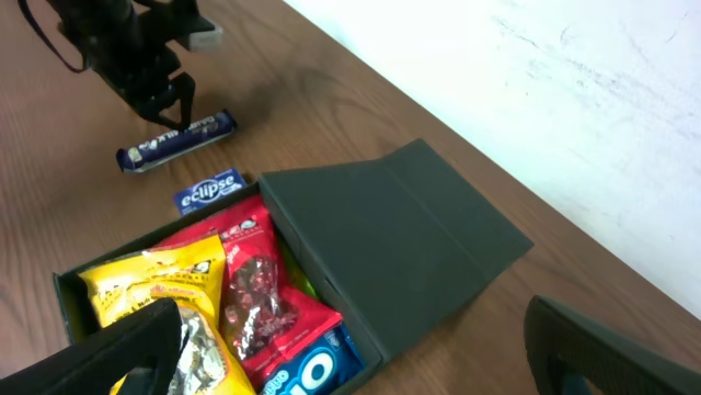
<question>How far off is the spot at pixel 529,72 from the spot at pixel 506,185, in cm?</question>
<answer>14.0</answer>
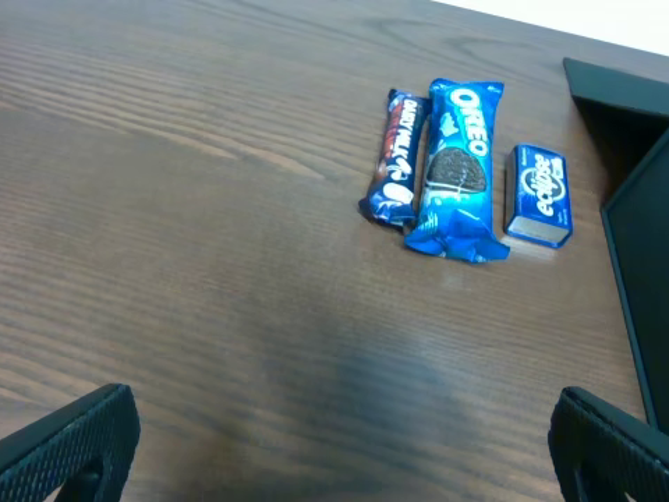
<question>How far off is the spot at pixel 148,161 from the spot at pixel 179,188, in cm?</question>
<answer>3.4</answer>
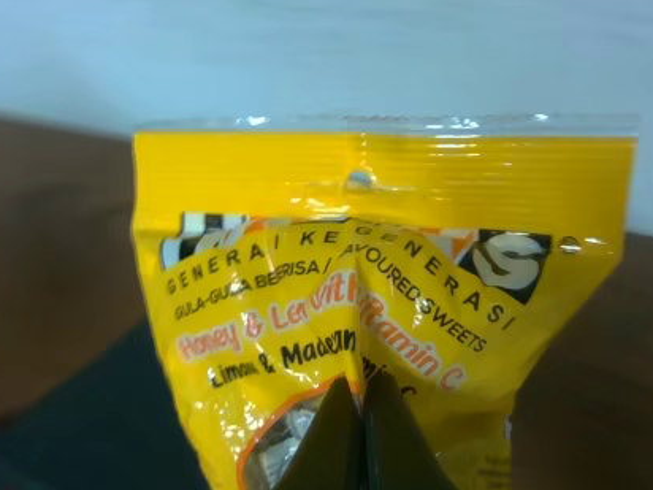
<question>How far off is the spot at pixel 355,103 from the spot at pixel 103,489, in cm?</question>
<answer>32.3</answer>
